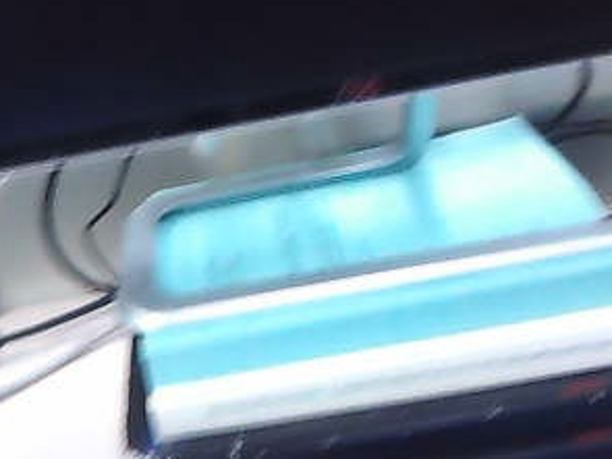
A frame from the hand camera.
(1) In this photo, does the point at (17,387) lie less than 29 cm from the point the shot was taken from?
Solution: no
(2) Verify: the point at (341,136) has smaller depth from the camera than the point at (227,32).
Solution: no
(3) Compare the depth of the point at (258,150) and the point at (484,308). Which is farther?
Solution: The point at (258,150) is further.
(4) Is the point at (283,11) less than 80 cm away from where the picture was taken?
Solution: yes
(5) How far does the point at (258,150) sit from the point at (17,387)? A rough figure will do.
Solution: Straight line: 23 cm.
(6) What's the distance to the point at (254,142) from the camera position? A rough figure will do.
Solution: It's roughly 64 cm from the lens.
